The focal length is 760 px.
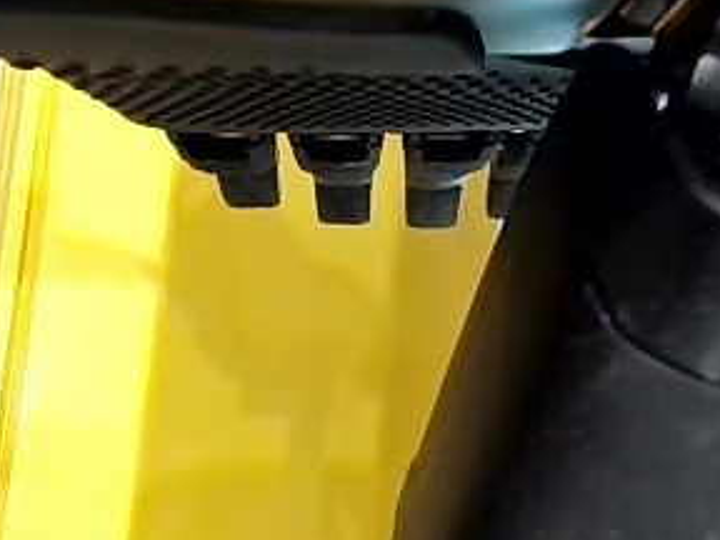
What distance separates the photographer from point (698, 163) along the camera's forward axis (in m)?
0.055

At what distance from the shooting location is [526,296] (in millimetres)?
63

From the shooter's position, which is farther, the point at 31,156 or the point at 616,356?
the point at 31,156

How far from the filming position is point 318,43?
0.222ft

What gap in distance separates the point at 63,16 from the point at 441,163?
8.0 cm

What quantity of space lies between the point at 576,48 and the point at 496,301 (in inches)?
0.92

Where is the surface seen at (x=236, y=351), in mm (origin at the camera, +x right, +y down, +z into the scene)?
(-76, 51, 475)

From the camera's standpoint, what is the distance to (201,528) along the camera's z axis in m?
0.451

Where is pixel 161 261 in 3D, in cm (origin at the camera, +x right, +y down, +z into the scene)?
(-11.7, -0.5, 45.5)

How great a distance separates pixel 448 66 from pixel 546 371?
30mm

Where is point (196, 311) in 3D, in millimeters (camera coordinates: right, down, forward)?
(-98, 25, 462)

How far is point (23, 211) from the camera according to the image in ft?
1.377

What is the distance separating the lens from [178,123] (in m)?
0.100

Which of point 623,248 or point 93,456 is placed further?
point 93,456

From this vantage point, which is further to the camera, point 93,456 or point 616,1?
point 93,456

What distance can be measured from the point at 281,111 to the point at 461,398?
4.2 centimetres

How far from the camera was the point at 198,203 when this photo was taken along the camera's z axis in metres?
0.470

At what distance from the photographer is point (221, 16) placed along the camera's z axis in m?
0.064

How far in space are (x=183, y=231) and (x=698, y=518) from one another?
1.400 ft

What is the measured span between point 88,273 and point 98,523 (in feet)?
0.447

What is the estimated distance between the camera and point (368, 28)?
6.4cm
